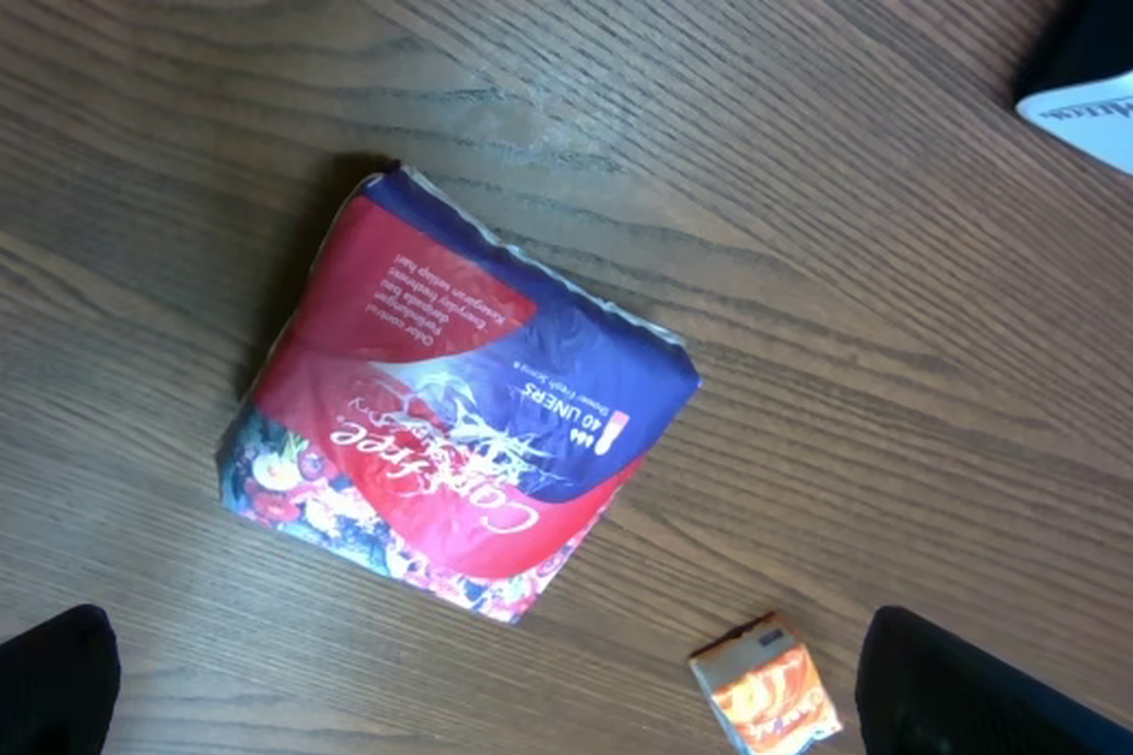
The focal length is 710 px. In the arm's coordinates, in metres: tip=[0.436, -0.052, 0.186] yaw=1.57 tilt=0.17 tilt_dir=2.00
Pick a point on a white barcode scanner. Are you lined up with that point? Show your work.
White barcode scanner: at (1094, 79)
Going straight down, the gripper lands at: (404, 344)
Error right in the picture ≈ 0.234 m
Error up in the picture ≈ 0.079 m
Picture right, in the arm's axes = (cos(yaw), sin(yaw)) = (cos(1.57), sin(1.57)) = (0.001, 1.000)
Picture up, in the arm's axes = (-sin(yaw), cos(yaw)) = (-1.000, 0.001)
Move = error right × picture right + error up × picture up = 0.234 × (0.001, 1.000) + 0.079 × (-1.000, 0.001) = (-0.079, 0.234) m
New position = tip + move = (0.436, -0.052) + (-0.079, 0.234) = (0.357, 0.182) m
Distance to move = √((-0.079)² + 0.234²) = 0.247 m
Lined up (within 0.02 m)? 0.247 ≥ 0.02, so no
